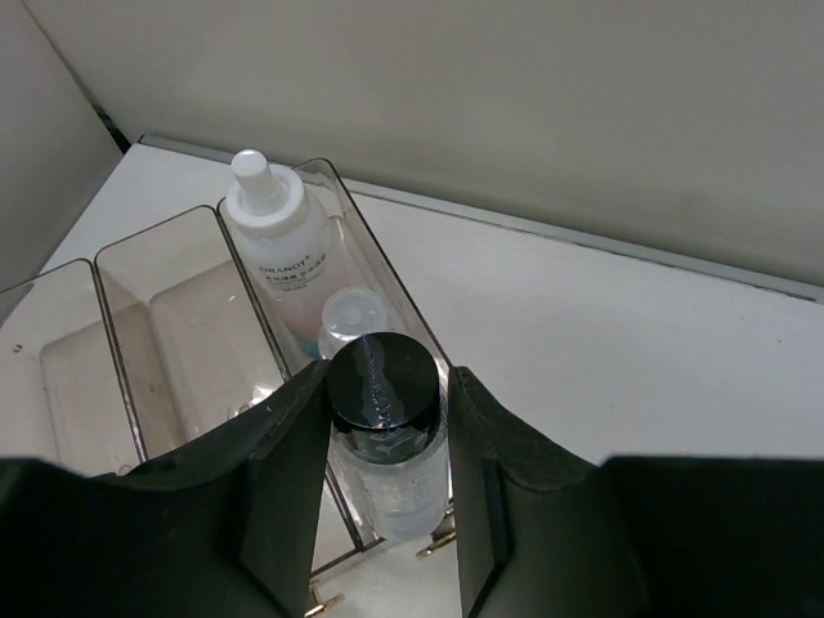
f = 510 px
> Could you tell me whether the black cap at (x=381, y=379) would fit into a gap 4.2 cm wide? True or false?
True.
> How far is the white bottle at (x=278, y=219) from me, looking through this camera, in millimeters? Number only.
205
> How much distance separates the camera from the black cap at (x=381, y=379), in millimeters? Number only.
127
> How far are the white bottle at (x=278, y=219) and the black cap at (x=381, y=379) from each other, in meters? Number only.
0.106
